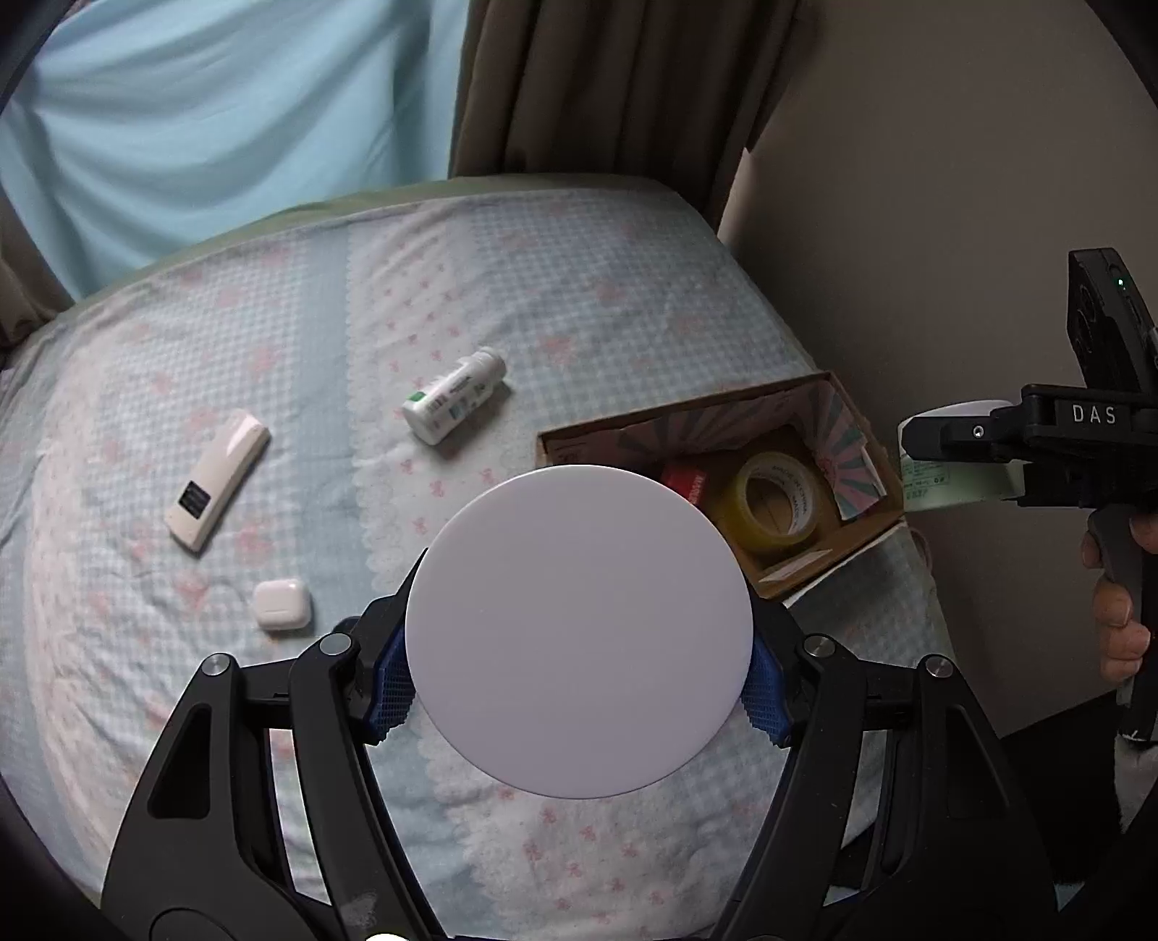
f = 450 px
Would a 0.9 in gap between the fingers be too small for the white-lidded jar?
Yep.
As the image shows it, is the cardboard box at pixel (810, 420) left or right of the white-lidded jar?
Right.
